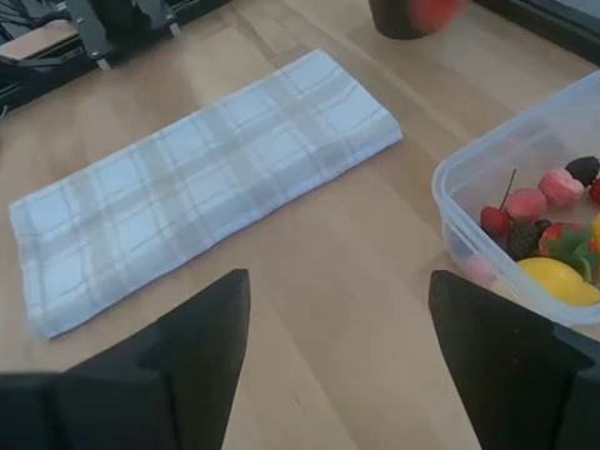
**Estimate the depth separation of the spot at pixel [573, 71] relative to the spot at pixel [495, 176]. In centimeters, please. Roughly is fine.**
9 cm

**What's the depth of the spot at pixel [541, 223] in this frame? In centimeters, please. Roughly is fine.**
30 cm

**Taking depth into account, what's the distance between the spot at pixel [495, 176] and the spot at pixel [241, 98]? In centimeters, please. Roughly is fine.**
27 cm

**What's the depth to the spot at pixel [149, 431]? In centimeters, please. Roughly is fine.**
5 cm

**What distance is the spot at pixel [241, 98] from the camera at? In centimeters, please. Roughly is fine.**
44 cm

**Is the gap between the camera and the spot at pixel [120, 243] smaller than 20 cm?**
No

**What's the 3D distance the spot at pixel [120, 243] to the spot at pixel [446, 398]? In centimeters, please. Roughly is fine.**
29 cm

